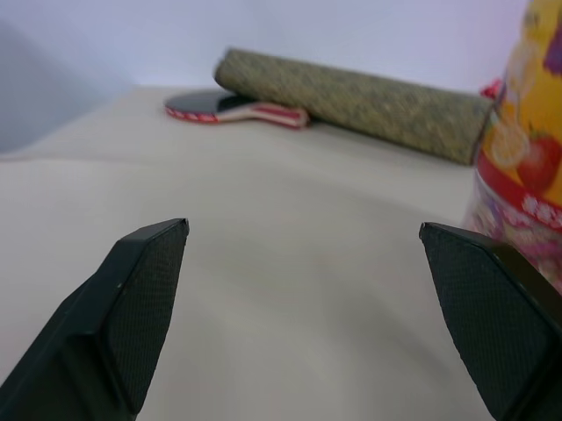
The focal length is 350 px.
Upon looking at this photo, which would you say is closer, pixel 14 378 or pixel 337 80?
pixel 14 378

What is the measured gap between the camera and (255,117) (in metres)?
0.428

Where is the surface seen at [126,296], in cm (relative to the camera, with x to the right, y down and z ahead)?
(-2.8, 1.6, 6.3)

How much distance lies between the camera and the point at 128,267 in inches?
2.63

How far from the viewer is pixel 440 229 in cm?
9.4

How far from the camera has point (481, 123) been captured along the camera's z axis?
1.001ft

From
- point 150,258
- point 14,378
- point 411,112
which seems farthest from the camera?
point 411,112

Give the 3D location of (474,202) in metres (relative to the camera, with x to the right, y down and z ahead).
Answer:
(0.085, -0.004, 0.151)

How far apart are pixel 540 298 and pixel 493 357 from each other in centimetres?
1.6

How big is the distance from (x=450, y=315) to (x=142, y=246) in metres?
0.075

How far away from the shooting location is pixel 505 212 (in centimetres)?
12.9

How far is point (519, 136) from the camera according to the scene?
0.388 feet

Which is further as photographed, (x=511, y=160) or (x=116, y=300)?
(x=511, y=160)

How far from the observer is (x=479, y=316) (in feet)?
0.242

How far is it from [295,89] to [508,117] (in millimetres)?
296

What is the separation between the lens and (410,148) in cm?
36.2

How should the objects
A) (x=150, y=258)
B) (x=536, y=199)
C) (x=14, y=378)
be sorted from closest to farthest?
(x=14, y=378)
(x=150, y=258)
(x=536, y=199)

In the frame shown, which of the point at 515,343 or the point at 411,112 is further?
the point at 411,112

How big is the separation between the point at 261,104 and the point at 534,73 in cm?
34.4

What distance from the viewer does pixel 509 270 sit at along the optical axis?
0.067 meters

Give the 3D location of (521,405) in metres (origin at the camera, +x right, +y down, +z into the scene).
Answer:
(0.043, 0.035, 0.061)

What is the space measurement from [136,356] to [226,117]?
1.283ft
